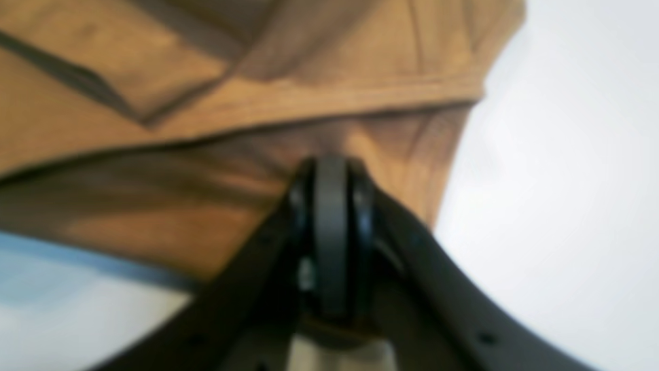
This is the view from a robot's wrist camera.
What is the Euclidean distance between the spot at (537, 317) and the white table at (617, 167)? I get 7.3cm.
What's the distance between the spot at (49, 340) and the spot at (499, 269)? Somewhere around 15.0cm.
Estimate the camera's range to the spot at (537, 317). Estimated at 13.4cm.
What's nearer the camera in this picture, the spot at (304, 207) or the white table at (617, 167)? It's the spot at (304, 207).
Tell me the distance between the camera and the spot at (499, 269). It's roughly 13.6cm from the lens.
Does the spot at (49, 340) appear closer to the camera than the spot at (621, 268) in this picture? Yes.
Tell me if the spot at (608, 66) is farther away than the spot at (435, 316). Yes.
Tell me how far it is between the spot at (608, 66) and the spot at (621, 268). My estimate is 8.6cm.
